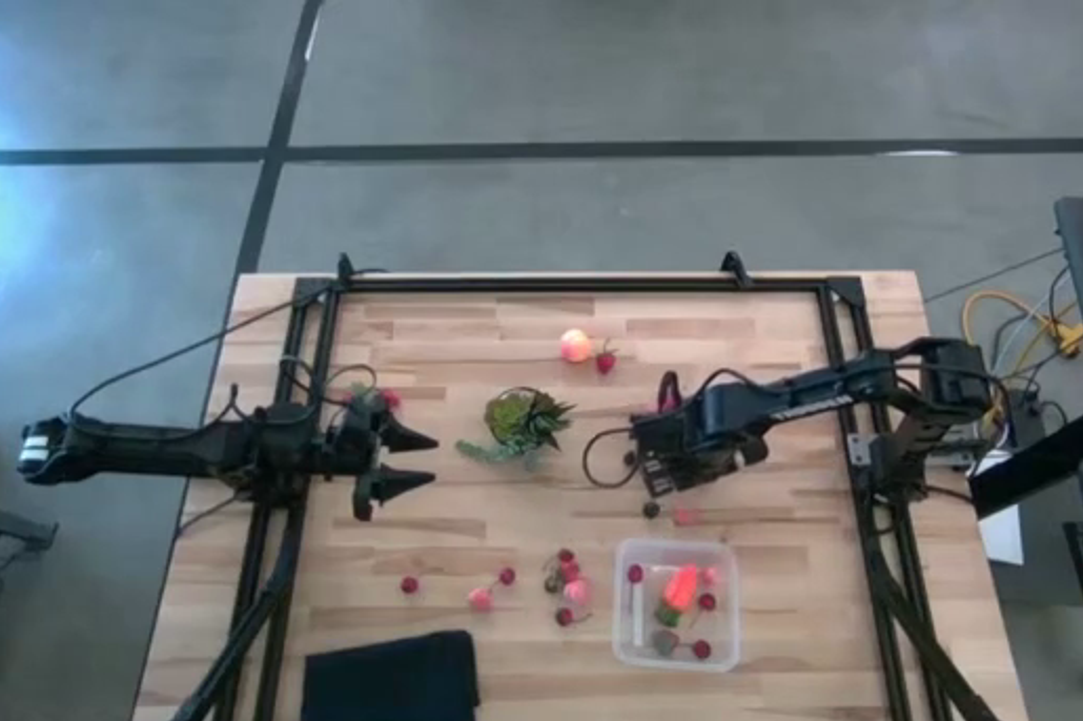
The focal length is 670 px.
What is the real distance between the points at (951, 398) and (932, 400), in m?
0.025
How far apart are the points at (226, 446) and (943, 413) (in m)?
0.831
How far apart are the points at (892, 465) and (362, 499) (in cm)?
68.4
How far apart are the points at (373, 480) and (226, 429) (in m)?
0.206
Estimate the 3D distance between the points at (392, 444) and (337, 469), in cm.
9.0
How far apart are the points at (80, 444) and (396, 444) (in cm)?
37.7
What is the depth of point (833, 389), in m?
0.712
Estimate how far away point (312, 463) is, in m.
0.868
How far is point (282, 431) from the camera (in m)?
0.796
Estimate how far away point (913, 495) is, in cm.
91.8
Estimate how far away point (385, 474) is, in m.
0.855
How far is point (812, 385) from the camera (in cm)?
73.1
